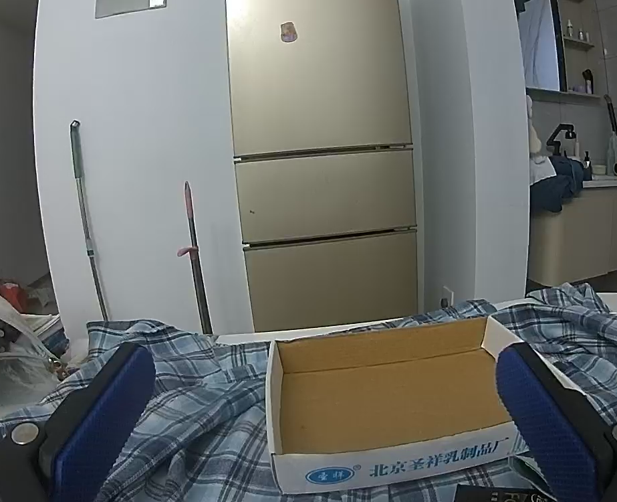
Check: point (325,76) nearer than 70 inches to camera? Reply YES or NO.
YES.
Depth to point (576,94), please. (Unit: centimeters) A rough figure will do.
166
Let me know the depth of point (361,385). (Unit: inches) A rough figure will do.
15
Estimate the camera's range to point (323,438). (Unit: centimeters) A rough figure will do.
31
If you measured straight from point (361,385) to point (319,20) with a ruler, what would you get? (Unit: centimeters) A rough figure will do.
102
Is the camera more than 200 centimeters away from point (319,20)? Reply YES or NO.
NO.
